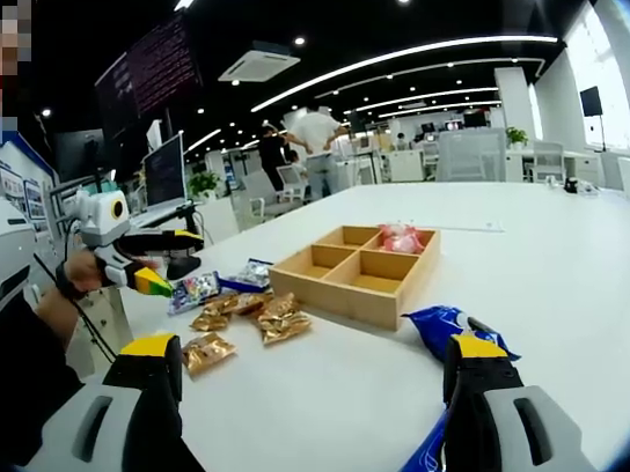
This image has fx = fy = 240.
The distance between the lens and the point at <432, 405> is 147 mm.
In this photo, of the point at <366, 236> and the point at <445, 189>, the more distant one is the point at <445, 189>.
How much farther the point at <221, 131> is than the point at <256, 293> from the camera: 4632 mm.
